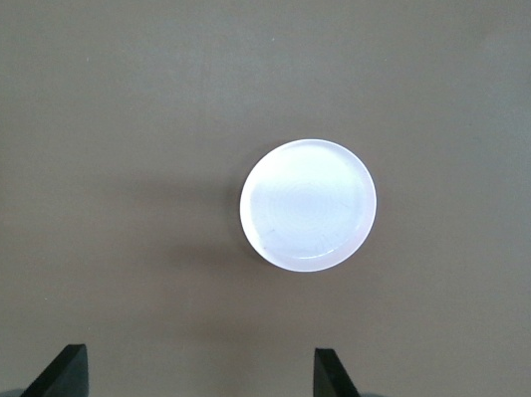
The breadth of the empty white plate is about 187 mm.
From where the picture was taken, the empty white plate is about 536 mm away.
